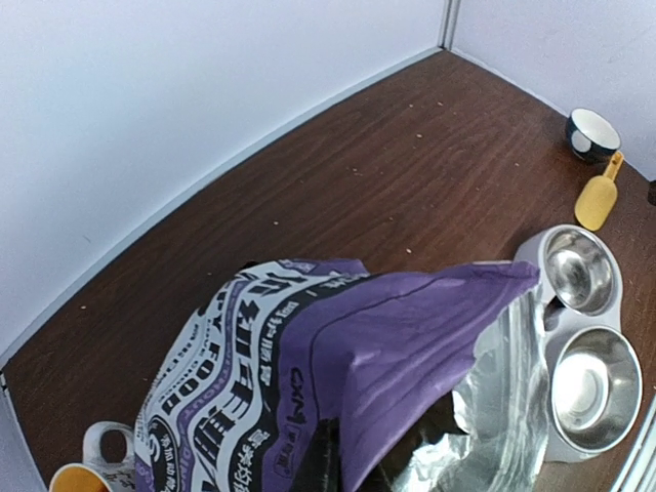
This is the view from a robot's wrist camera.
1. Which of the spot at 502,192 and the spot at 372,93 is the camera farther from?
That's the spot at 372,93.
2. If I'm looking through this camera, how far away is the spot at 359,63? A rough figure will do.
Roughly 0.59 m from the viewpoint.
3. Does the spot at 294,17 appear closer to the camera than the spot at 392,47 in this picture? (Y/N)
Y
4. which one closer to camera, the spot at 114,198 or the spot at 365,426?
It's the spot at 365,426.
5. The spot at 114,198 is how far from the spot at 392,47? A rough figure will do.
Roughly 0.60 m.
